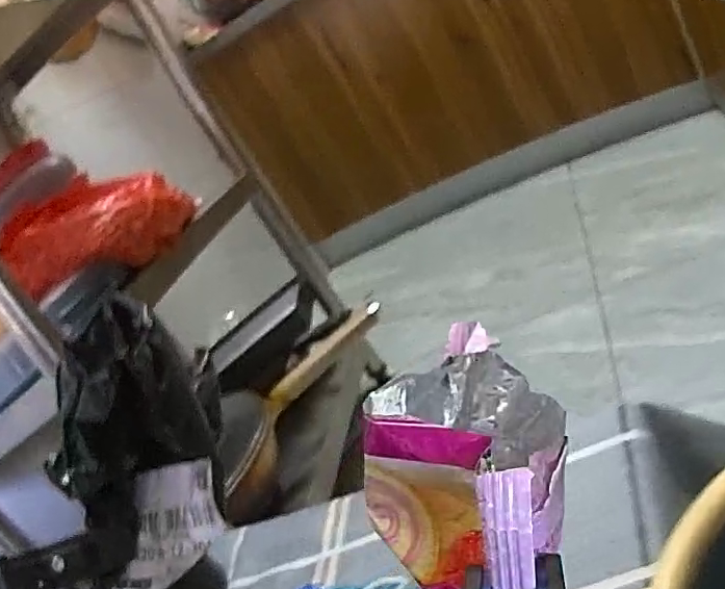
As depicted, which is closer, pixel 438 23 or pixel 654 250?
pixel 654 250

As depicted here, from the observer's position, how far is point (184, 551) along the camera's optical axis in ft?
0.772

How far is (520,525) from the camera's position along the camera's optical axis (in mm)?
107

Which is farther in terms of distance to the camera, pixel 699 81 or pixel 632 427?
pixel 699 81

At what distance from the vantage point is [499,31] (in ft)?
5.105

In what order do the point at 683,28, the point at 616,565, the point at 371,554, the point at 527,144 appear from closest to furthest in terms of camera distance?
the point at 616,565
the point at 371,554
the point at 683,28
the point at 527,144

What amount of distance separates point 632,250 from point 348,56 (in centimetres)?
96.8

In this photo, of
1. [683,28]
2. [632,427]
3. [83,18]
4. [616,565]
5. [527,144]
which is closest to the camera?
[616,565]

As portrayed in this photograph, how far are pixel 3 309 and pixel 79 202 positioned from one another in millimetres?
239

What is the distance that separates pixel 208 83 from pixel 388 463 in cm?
183.9

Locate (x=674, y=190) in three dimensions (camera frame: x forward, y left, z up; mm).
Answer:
(1226, -637, 241)

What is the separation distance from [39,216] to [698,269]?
3.206 feet

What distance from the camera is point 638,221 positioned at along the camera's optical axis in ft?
3.910

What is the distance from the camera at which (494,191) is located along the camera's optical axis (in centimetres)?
177.0

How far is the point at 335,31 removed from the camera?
164.6 centimetres

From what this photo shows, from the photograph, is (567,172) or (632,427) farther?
(567,172)

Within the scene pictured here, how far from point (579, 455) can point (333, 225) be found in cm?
155.8

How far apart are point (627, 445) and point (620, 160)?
128.6 cm

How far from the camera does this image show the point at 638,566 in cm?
31.7

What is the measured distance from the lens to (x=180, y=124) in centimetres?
163.3

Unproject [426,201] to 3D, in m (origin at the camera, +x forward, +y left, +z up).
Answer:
(1.827, -0.177, 0.268)

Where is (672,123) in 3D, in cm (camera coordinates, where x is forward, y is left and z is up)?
(155.4, -80.0, 49.8)

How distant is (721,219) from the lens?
1.032 m
